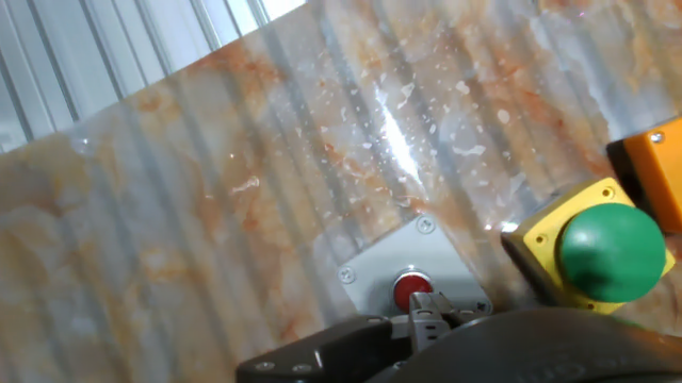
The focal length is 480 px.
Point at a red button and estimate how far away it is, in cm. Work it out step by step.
Pixel: (412, 282)
Endpoints: (395, 301), (424, 277)
Span in the image = sqrt((424 - 395)^2 + (301 - 277)^2) = 38 px
Actual span ≈ 2.2 cm
Depth = focal length * actual span / span in the image = 480 * 2.2 / 38 = 27.8 cm
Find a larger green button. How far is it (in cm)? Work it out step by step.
Pixel: (612, 246)
Endpoints: (612, 203), (612, 301)
Span in the image = 301 - 203 = 98 px
Actual span ≈ 5.8 cm
Depth = focal length * actual span / span in the image = 480 * 5.8 / 98 = 28.4 cm
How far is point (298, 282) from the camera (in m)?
0.394
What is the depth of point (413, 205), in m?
0.387
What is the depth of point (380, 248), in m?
0.304
